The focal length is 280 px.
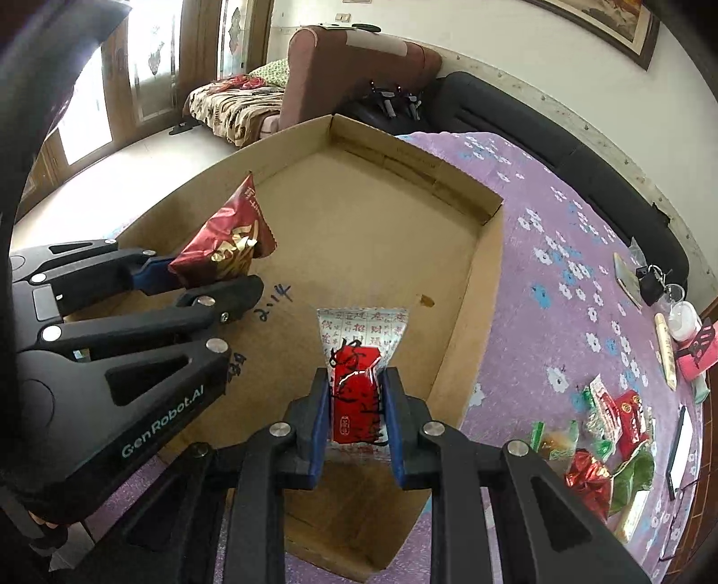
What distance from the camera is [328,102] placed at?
101.6 cm

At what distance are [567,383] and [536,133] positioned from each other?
1420 millimetres

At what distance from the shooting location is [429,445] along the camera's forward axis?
0.069 metres

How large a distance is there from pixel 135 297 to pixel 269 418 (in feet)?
0.388

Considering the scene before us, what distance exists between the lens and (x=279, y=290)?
160 mm

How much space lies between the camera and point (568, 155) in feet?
2.995

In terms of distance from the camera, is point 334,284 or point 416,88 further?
point 416,88

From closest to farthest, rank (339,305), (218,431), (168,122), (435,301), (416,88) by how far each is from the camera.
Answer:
(218,431)
(339,305)
(435,301)
(416,88)
(168,122)

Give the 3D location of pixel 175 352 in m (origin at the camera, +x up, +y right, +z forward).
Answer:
(-0.015, -0.054, 0.068)

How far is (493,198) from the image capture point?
0.234m

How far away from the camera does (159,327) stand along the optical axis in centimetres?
7.0

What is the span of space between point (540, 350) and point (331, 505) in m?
0.191

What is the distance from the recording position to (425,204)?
0.248m

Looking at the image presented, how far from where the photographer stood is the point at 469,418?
14.8 centimetres

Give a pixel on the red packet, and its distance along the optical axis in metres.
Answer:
(224, 242), 0.109 metres

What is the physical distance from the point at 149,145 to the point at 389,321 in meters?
2.682

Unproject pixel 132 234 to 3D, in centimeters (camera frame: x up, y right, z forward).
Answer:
(4.2, -13.7, 12.2)

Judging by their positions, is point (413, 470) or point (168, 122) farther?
point (168, 122)
